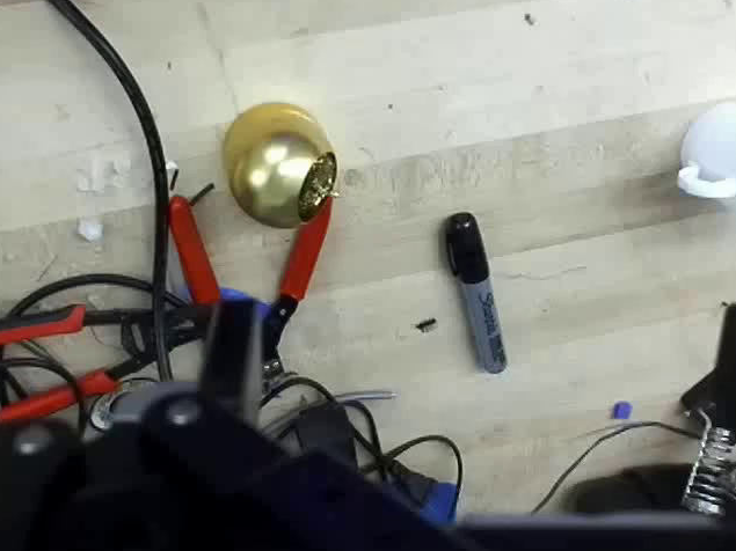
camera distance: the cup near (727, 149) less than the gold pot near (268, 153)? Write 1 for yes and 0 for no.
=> 0
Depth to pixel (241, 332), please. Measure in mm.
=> 142 mm
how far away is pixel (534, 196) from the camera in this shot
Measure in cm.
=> 61.5 cm
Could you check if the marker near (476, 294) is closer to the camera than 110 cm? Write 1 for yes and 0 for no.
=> 1
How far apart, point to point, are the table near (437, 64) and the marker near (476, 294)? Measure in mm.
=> 170 mm
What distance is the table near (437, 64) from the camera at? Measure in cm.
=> 54.8 cm
